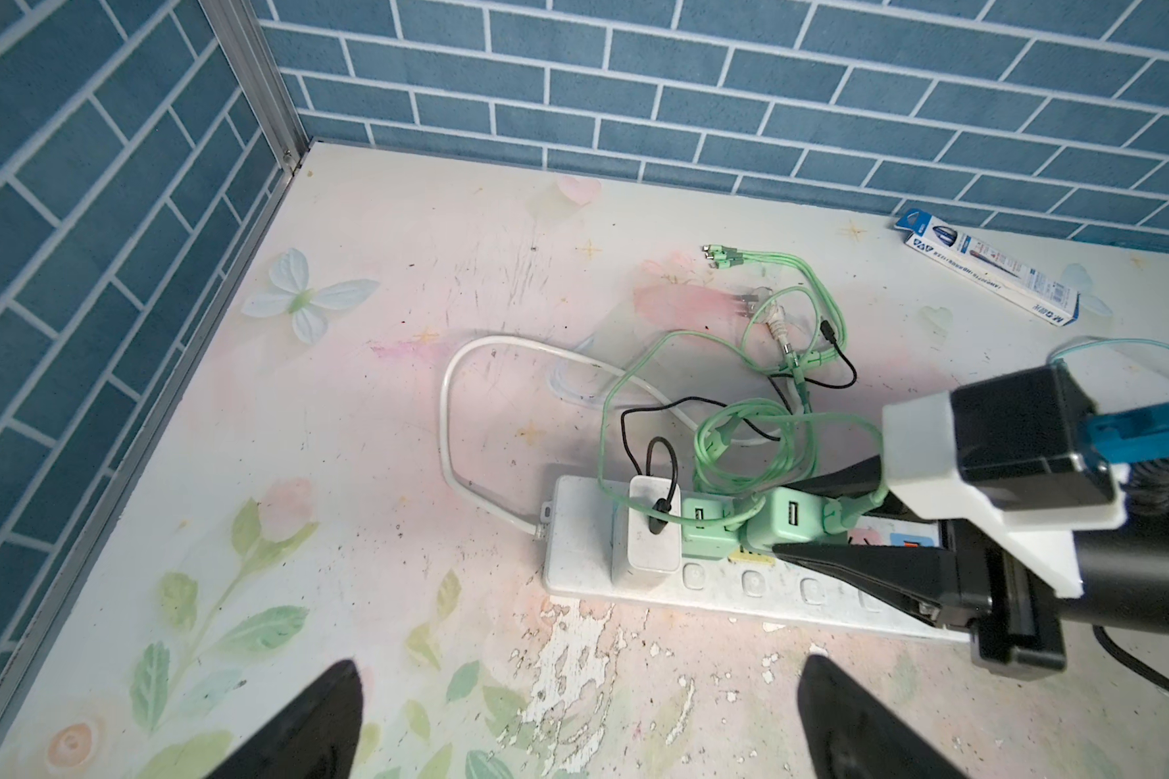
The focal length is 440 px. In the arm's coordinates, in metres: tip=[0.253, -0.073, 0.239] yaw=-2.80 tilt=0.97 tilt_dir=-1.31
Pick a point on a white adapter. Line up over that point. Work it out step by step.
White adapter: pixel (641, 531)
Where the gripper would land: (528, 681)
Error right in the image ~ 0.058 m
Error up in the image ~ 0.072 m
Image right, in the arm's axes = (cos(yaw), sin(yaw)) = (cos(-2.80), sin(-2.80)) = (-0.942, -0.335)
Image up, in the arm's axes = (-sin(yaw), cos(yaw)) = (0.335, -0.942)
Move = error right * image right + error up * image up = 0.058 * (-0.942, -0.335) + 0.072 * (0.335, -0.942) = (-0.031, -0.087) m
Target = tip + move = (0.253, -0.073) + (-0.031, -0.087) = (0.222, -0.160) m
Distance to move = sqrt((-0.031)**2 + (-0.087)**2) = 0.092 m
Lined up to begin with (within 0.02 m)? 0.092 >= 0.02, so no
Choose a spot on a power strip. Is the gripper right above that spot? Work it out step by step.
Power strip: pixel (755, 587)
Where the gripper would land: (528, 681)
Error right in the image ~ 0.152 m
Error up in the image ~ 0.052 m
Image right, in the arm's axes = (cos(yaw), sin(yaw)) = (cos(-2.80), sin(-2.80)) = (-0.942, -0.335)
Image up, in the arm's axes = (-sin(yaw), cos(yaw)) = (0.335, -0.942)
Move = error right * image right + error up * image up = 0.152 * (-0.942, -0.335) + 0.052 * (0.335, -0.942) = (-0.126, -0.100) m
Target = tip + move = (0.253, -0.073) + (-0.126, -0.100) = (0.127, -0.173) m
Distance to move = sqrt((-0.126)**2 + (-0.100)**2) = 0.161 m
Lined up (within 0.02 m)? 0.161 >= 0.02, so no
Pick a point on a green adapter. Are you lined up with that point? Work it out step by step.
Green adapter: pixel (702, 533)
Where the gripper would land: (528, 681)
Error right in the image ~ 0.100 m
Error up in the image ~ 0.074 m
Image right, in the arm's axes = (cos(yaw), sin(yaw)) = (cos(-2.80), sin(-2.80)) = (-0.942, -0.335)
Image up, in the arm's axes = (-sin(yaw), cos(yaw)) = (0.335, -0.942)
Move = error right * image right + error up * image up = 0.100 * (-0.942, -0.335) + 0.074 * (0.335, -0.942) = (-0.069, -0.103) m
Target = tip + move = (0.253, -0.073) + (-0.069, -0.103) = (0.184, -0.176) m
Distance to move = sqrt((-0.069)**2 + (-0.103)**2) = 0.124 m
Lined up (within 0.02 m)? 0.124 >= 0.02, so no
